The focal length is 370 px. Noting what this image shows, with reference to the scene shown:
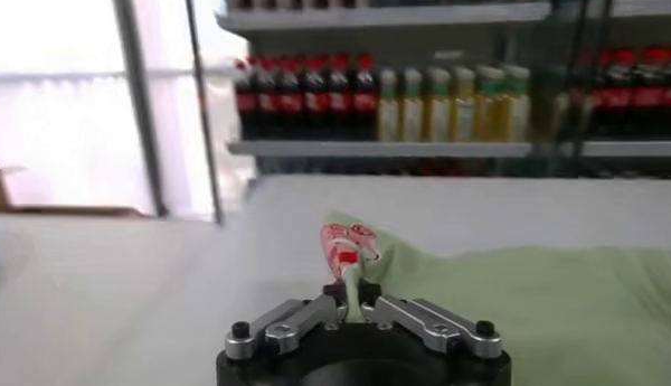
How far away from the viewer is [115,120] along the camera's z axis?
191.8cm

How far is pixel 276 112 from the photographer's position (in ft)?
3.62

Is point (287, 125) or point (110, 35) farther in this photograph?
point (110, 35)

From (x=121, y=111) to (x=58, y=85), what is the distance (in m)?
0.34

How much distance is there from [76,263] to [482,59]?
4.453ft

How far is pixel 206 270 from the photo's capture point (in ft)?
1.12

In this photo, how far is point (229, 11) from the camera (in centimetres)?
105.2

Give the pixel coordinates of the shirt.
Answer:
(528, 312)

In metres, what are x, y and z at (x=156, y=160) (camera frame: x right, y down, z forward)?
(-0.948, -0.170, 1.923)

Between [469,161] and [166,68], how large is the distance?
1.45 m

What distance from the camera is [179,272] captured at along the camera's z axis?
1.111 ft

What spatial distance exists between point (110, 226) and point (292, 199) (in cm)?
22.3

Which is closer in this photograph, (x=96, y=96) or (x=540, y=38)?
(x=540, y=38)

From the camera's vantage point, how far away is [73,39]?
1783 millimetres

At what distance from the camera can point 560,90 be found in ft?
3.06

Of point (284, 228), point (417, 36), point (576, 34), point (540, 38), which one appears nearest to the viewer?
point (284, 228)

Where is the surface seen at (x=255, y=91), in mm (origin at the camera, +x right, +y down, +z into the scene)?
(-237, -300, 1092)

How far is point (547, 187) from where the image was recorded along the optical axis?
0.53 meters
